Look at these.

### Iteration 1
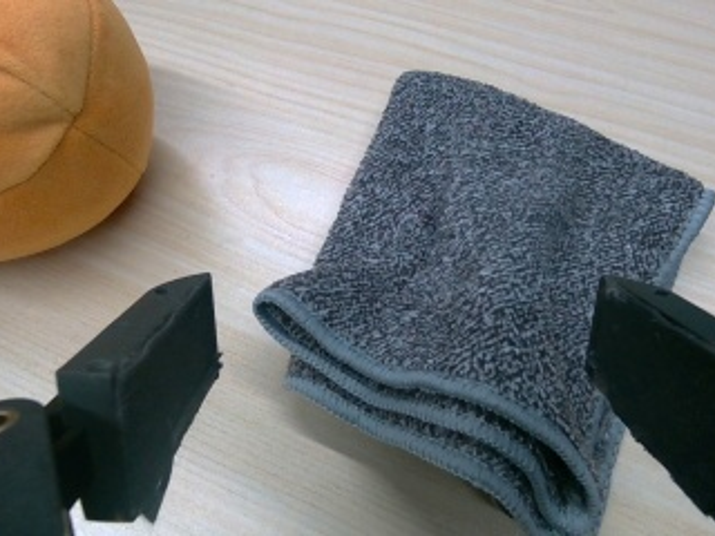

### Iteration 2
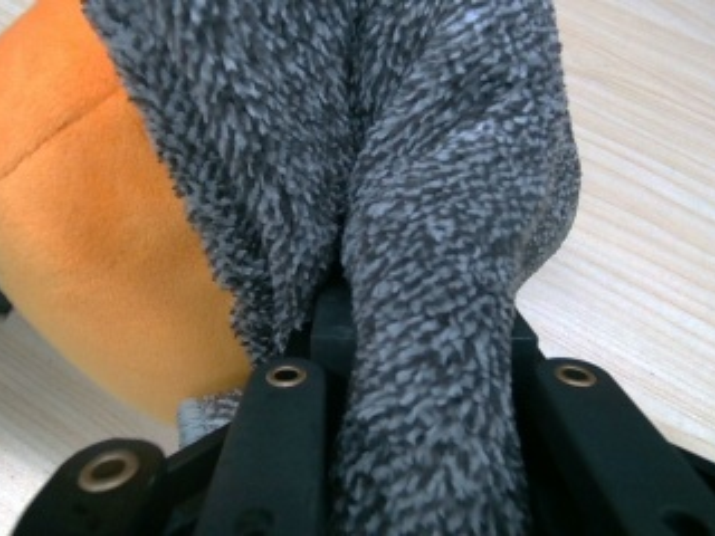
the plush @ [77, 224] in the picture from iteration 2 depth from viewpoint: 10.5cm
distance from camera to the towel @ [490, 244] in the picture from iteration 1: 15.0cm
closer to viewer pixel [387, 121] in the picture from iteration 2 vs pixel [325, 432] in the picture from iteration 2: pixel [325, 432] in the picture from iteration 2
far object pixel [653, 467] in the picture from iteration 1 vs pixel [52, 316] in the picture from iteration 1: pixel [52, 316] in the picture from iteration 1
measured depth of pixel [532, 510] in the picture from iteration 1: 12.3cm
